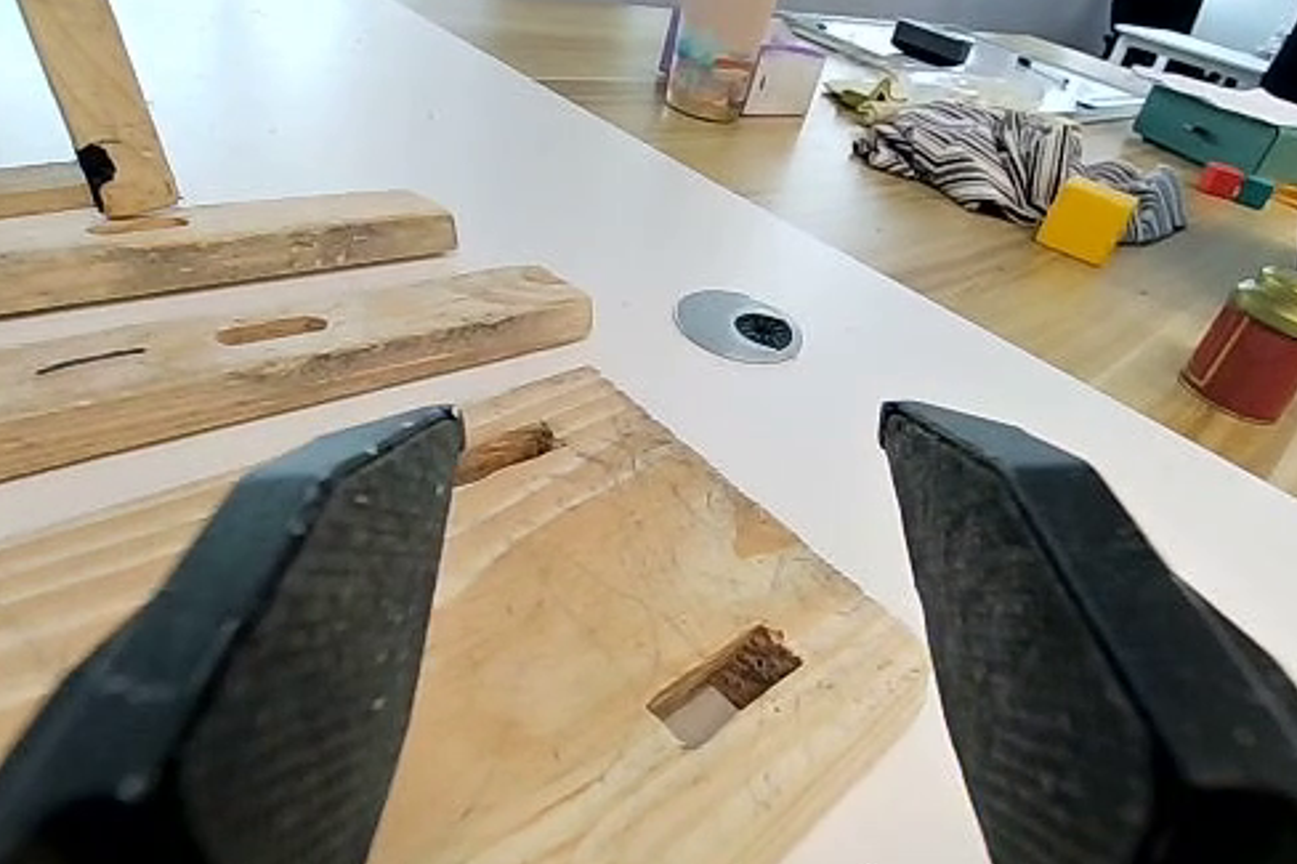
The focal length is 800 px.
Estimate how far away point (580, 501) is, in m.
0.20
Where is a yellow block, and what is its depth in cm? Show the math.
Location: (1088, 216)
Edges: (1053, 204), (1122, 238)
Apparent size = sqrt((1122 - 1053)**2 + (238 - 204)**2) = 77 px
True size ~ 4.9 cm
Depth = focal length * true size / apparent size = 800 * 4.9 / 77 = 50.9 cm
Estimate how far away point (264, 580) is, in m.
0.06
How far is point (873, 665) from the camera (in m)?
0.18
